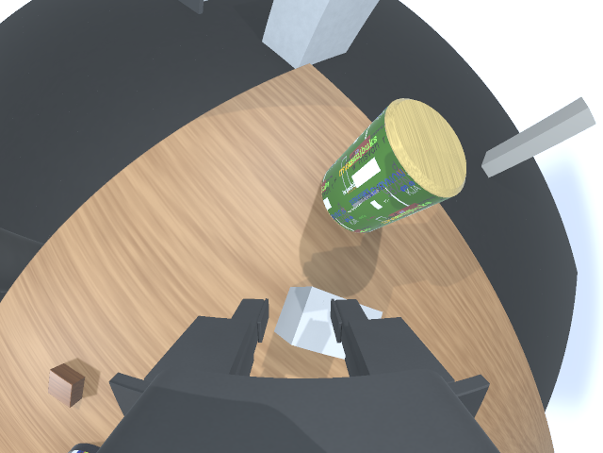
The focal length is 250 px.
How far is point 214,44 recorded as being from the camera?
1330mm

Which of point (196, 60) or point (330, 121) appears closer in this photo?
point (330, 121)

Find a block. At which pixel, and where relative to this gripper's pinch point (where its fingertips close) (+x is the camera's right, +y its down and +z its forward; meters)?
[313, 321], offset (0.008, 0.014, 0.015)

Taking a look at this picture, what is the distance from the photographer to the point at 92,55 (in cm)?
103.5

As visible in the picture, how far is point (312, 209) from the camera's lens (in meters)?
0.224

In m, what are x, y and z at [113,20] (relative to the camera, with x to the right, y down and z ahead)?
(-1.521, -1.666, 1.134)

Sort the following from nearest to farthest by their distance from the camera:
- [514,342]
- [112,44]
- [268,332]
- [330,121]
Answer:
[268,332]
[330,121]
[514,342]
[112,44]

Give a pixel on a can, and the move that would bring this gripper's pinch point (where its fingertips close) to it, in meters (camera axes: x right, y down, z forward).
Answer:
(395,168), offset (0.055, -0.078, 0.002)

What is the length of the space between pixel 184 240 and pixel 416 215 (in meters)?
0.237

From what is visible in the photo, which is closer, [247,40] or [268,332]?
[268,332]

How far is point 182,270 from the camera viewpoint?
0.585 ft

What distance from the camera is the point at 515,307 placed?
1686 mm

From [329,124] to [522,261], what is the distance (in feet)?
9.160

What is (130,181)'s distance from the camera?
179 millimetres

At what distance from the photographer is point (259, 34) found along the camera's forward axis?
1.470 metres

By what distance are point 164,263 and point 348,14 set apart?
5.623ft

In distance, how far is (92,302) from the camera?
0.147 m

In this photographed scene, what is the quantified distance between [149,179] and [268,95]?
14.7cm

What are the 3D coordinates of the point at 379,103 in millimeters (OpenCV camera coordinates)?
(565, -894, 1626)
